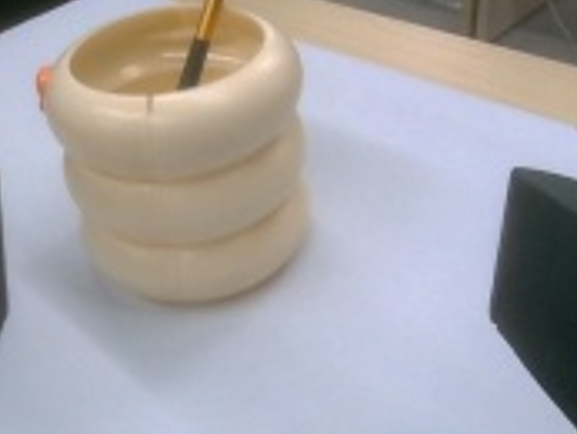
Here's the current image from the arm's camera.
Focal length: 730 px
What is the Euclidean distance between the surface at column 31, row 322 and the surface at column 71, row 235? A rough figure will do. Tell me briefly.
Best guess: 2 inches.

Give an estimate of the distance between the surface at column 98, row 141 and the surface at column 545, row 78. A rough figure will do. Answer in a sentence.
They're about 13 inches apart.

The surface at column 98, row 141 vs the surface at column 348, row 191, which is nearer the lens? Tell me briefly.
Should be the surface at column 98, row 141.

